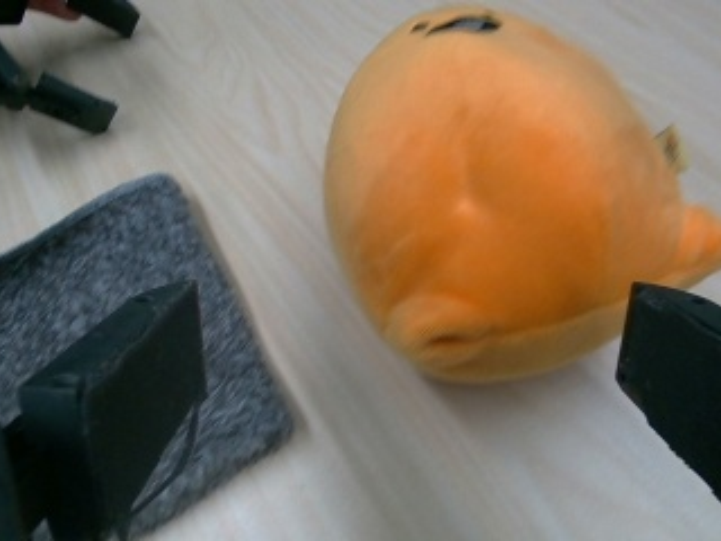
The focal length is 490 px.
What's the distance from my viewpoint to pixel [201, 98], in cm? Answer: 30.8 centimetres
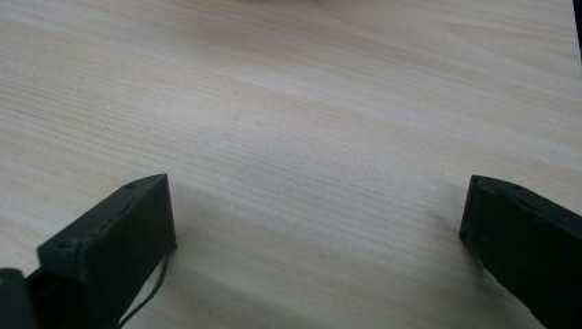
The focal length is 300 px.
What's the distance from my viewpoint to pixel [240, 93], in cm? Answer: 12.6 centimetres
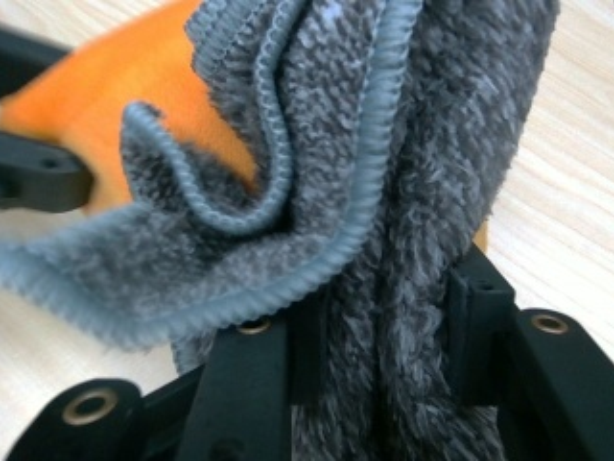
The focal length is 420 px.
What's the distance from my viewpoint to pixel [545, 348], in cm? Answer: 6.2 centimetres
